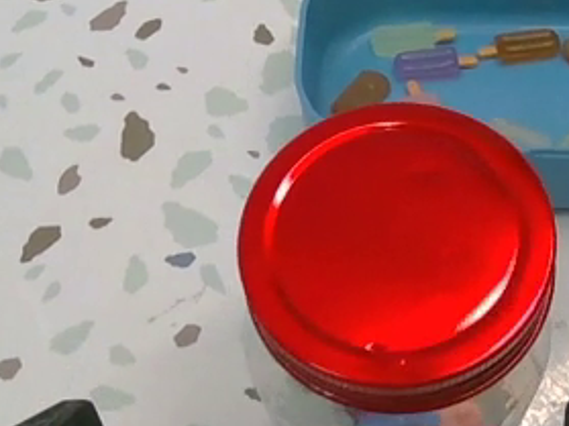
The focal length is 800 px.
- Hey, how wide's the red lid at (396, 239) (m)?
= 0.061
